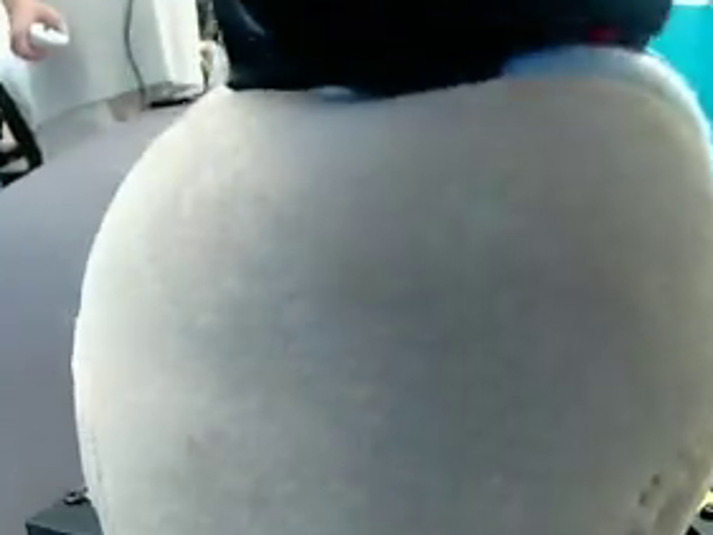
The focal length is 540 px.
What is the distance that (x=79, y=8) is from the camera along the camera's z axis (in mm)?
789

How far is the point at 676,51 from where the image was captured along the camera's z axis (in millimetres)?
346

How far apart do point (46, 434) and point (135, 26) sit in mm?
890

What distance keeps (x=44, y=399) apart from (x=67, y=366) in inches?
0.84

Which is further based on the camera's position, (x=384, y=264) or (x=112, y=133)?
(x=112, y=133)

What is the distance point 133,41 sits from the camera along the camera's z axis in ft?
2.802

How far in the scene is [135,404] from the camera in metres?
0.051

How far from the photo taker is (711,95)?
1.049 ft

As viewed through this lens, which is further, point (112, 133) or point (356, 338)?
point (112, 133)

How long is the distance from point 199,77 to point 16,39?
0.408m

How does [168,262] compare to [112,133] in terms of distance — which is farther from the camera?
[112,133]

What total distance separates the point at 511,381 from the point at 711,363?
0.076 feet

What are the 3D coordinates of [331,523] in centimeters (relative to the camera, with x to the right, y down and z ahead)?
(-0.3, 2.3, 4.4)

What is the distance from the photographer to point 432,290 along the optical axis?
44 millimetres

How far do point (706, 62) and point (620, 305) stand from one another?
38.6cm

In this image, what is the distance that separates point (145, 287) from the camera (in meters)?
0.052

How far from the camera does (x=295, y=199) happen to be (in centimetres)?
4.7

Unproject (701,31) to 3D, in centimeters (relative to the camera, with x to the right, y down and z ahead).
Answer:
(24.7, -17.7, 30.4)

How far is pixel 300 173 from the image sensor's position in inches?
1.88

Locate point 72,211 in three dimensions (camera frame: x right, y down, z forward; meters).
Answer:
(-0.226, -0.044, 0.380)
